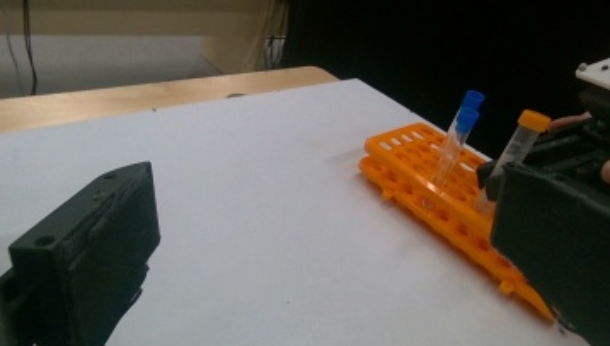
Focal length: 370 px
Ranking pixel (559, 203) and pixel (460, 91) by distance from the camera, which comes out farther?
pixel (460, 91)
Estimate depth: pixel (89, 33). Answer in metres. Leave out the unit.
1.381
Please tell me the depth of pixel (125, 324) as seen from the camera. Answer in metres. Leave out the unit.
0.226
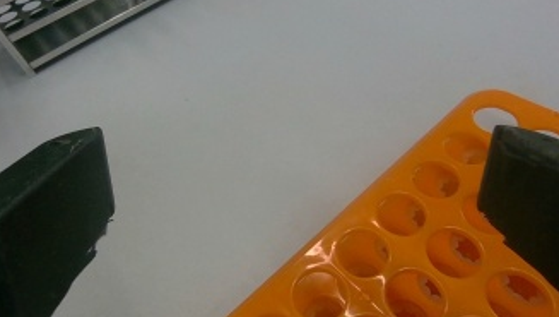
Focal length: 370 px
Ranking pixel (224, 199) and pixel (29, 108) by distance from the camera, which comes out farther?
pixel (29, 108)
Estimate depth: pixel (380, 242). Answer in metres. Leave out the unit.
0.142
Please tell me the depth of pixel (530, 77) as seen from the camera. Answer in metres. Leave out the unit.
0.247
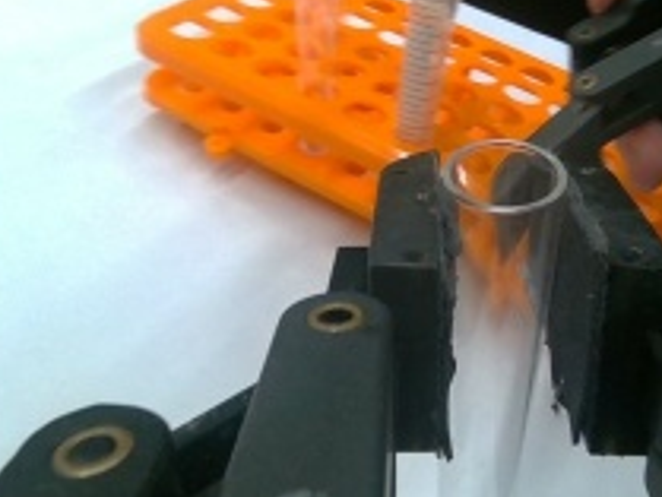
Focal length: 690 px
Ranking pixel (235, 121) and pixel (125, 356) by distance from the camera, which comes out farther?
pixel (235, 121)
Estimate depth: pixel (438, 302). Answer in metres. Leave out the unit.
0.080
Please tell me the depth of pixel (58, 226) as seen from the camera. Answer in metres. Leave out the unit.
0.281
